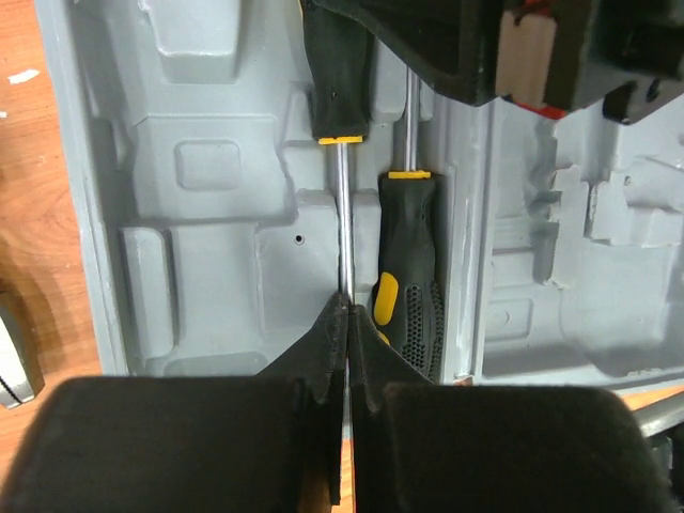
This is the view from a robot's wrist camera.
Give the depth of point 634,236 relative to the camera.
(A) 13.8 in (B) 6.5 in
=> B
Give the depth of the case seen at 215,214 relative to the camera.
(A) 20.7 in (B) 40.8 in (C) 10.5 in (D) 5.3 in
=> D
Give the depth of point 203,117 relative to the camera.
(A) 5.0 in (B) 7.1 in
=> A
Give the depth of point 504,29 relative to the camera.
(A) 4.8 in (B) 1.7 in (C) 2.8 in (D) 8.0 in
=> B
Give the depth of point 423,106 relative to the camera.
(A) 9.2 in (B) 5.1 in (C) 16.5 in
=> B
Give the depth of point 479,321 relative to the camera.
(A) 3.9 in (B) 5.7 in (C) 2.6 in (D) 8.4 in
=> B
